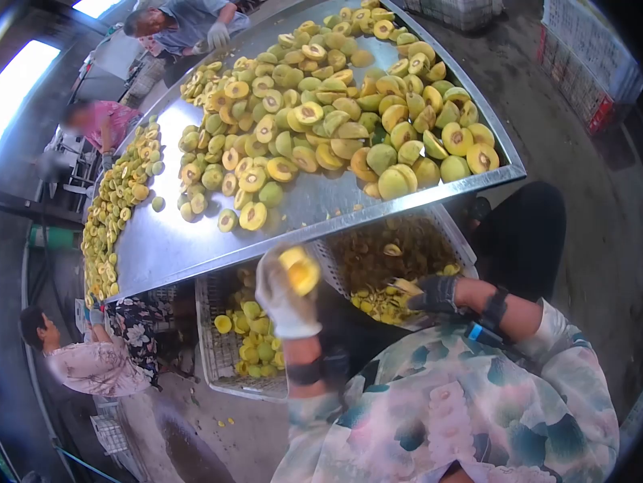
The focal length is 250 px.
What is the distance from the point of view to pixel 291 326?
0.319 metres

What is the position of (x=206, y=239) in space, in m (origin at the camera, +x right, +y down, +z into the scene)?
(-0.323, -0.007, 0.642)

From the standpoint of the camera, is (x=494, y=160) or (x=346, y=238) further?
(x=346, y=238)

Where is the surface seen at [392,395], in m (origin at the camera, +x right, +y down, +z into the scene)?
(0.092, 0.193, 0.260)

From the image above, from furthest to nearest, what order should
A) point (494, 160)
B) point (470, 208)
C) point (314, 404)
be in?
point (470, 208) > point (494, 160) > point (314, 404)

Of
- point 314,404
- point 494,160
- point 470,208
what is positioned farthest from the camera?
point 470,208

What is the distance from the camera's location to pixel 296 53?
0.503 metres

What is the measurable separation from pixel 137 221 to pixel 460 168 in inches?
45.51

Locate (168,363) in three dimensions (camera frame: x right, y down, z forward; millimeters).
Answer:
(-799, 638, 997)

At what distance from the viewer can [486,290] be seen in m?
0.312

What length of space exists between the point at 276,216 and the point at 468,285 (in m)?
0.426

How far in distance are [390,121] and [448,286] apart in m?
0.315

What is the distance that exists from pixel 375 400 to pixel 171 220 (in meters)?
0.800

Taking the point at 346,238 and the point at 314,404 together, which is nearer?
the point at 314,404

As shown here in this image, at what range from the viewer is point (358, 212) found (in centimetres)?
42.6

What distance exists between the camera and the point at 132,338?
714 mm

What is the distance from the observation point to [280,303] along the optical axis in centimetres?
30.9

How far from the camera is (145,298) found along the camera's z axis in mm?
791

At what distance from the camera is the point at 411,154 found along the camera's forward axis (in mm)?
390

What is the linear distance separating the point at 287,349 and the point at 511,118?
1.044m

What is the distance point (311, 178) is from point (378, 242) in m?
0.290

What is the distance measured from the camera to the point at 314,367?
329mm

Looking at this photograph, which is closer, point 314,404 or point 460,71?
point 314,404
